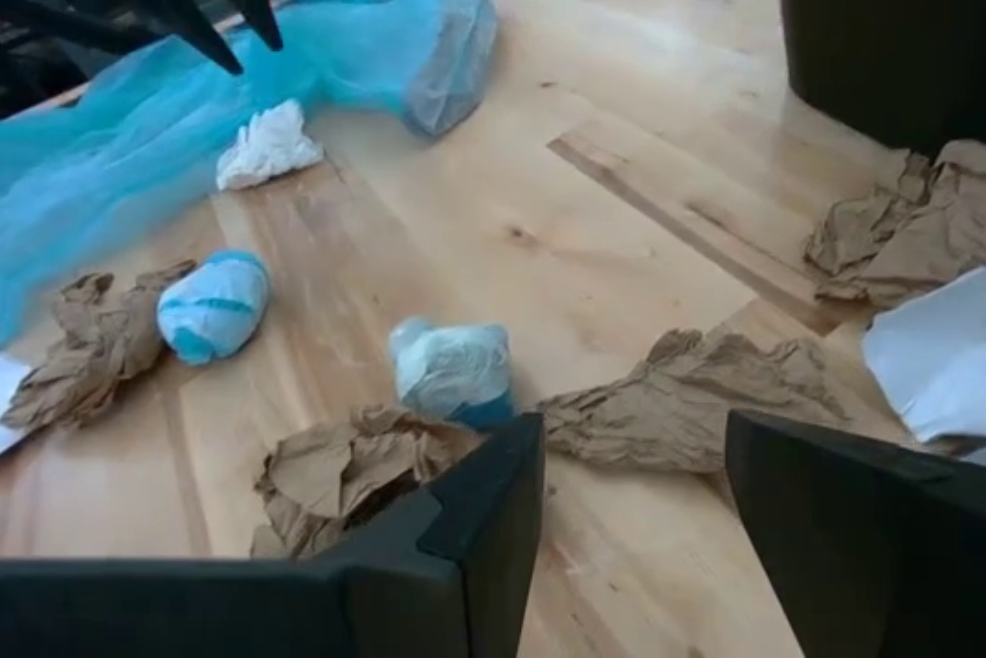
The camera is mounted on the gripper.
Input: If the white paper scrap at pixel x=963, y=390 were shoved sideways into the brown paper scrap at pixel x=109, y=348, which side of the white paper scrap at pixel x=963, y=390 would take the hit, left or right, as the camera sees it?
Output: left
Input: If the white paper scrap at pixel x=963, y=390 and the brown paper scrap at pixel x=109, y=348 were slid sideways until both sat on one line of sight from the camera, which would block the view of the other, the brown paper scrap at pixel x=109, y=348 or the white paper scrap at pixel x=963, y=390?
Output: the white paper scrap
Input: Which would be the incorrect pick if the instruction was 'take the one on the left in this view', the white paper scrap at pixel x=963, y=390 or the brown paper scrap at pixel x=109, y=348?
Output: the white paper scrap
